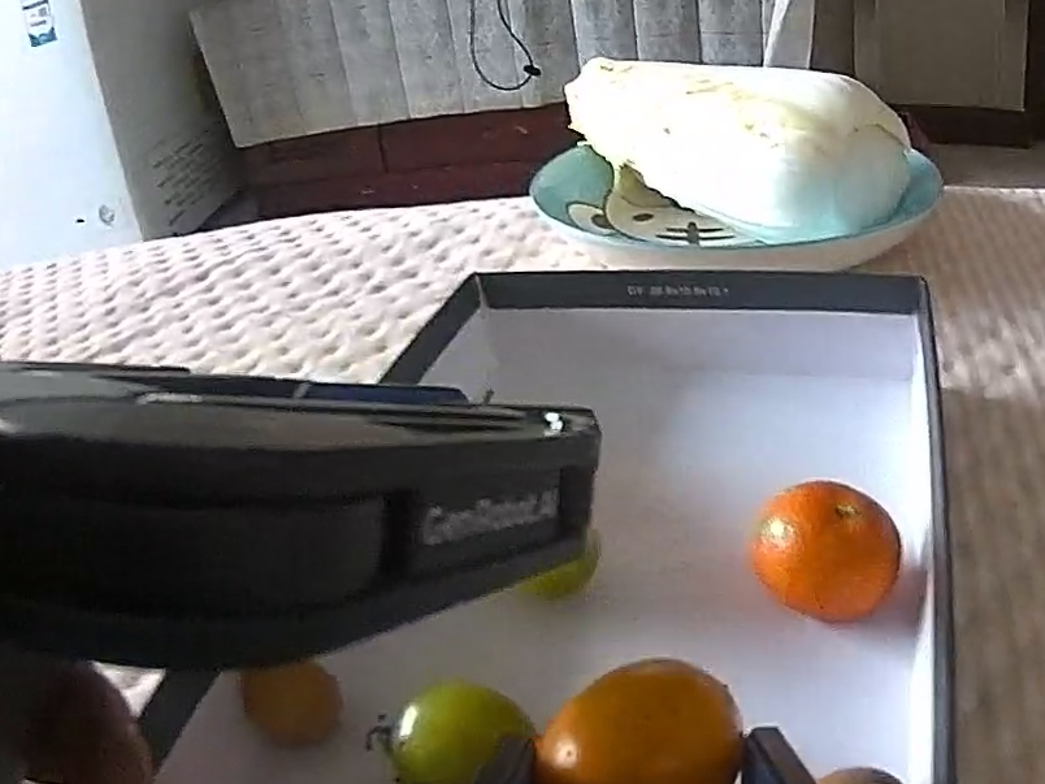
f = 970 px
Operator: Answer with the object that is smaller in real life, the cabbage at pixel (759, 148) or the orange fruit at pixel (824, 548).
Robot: the orange fruit
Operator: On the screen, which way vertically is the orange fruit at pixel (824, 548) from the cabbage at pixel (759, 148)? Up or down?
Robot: down
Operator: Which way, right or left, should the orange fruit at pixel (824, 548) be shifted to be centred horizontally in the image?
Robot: left
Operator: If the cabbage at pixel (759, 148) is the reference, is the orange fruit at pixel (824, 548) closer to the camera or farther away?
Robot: closer
